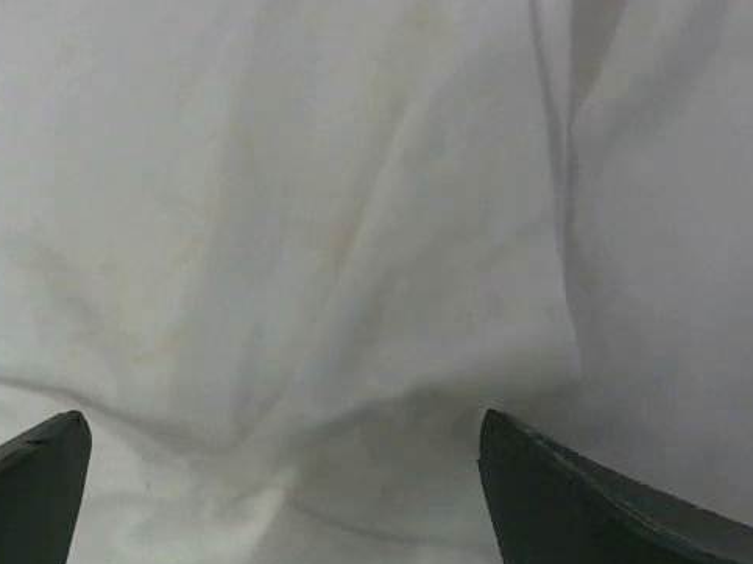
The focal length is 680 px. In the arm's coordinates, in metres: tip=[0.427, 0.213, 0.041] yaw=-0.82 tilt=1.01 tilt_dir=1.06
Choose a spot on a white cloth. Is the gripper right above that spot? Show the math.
White cloth: at (166, 200)
Where the gripper would land: (329, 421)
Gap right in the picture ≈ -0.051 m
Gap up in the picture ≈ 0.064 m
Picture right, in the arm's axes = (cos(yaw), sin(yaw)) = (cos(-0.82), sin(-0.82)) = (0.682, -0.731)
Picture up, in the arm's axes = (-sin(yaw), cos(yaw)) = (0.731, 0.682)
Move = gap right · picture right + gap up · picture up = -0.051 · (0.682, -0.731) + 0.064 · (0.731, 0.682) = (0.012, 0.081) m
New position = tip + move = (0.427, 0.213) + (0.012, 0.081) = (0.439, 0.294) m
Distance to move = √(0.012² + 0.081²) = 0.082 m
Lined up (within 0.02 m)? 0.082 ≥ 0.02, so no
